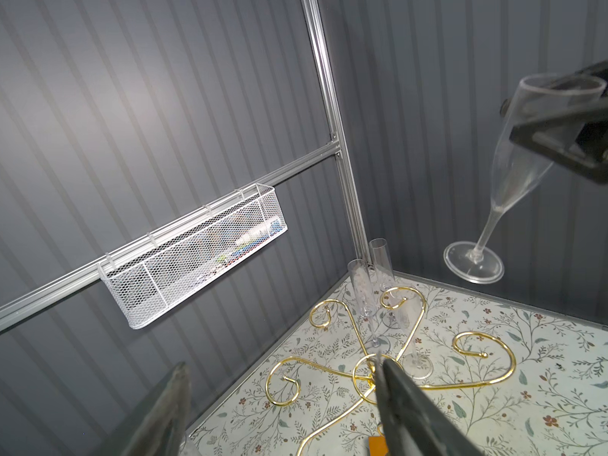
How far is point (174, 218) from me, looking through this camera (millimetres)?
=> Roughly 583 mm.
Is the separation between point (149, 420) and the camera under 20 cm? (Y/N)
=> Y
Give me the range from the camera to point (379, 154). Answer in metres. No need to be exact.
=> 0.85 m, roughly.
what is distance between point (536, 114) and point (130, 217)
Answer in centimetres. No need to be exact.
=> Just about 65 cm.
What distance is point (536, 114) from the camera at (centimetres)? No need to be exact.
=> 24 cm.
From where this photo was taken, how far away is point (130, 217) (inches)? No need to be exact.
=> 21 in or so.
